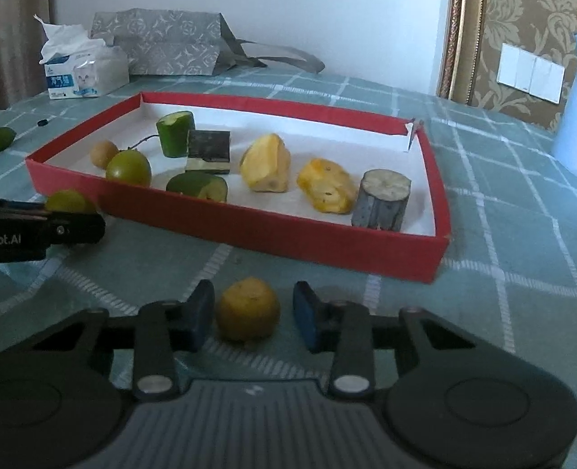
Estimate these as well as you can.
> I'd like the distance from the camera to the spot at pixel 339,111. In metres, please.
Approximately 0.326 m
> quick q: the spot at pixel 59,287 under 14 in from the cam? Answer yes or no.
Yes
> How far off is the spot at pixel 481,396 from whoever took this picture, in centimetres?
Approximately 5.1 cm
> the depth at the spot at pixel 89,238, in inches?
Approximately 7.0 in
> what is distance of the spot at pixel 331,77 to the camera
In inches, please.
Approximately 23.1 in
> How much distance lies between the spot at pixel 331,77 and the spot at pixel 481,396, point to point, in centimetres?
Approximately 62.8 cm
